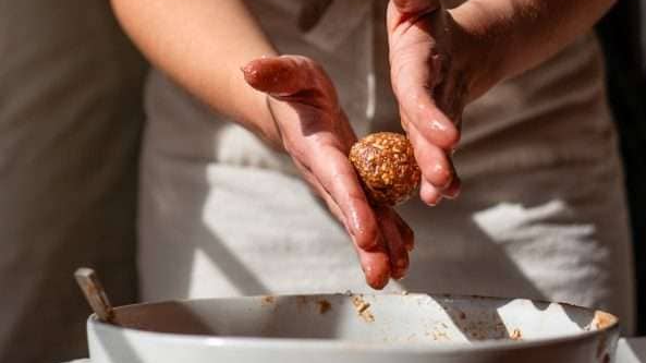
The camera sees the beige apron at [461, 243] at a depth of 168 centimetres.
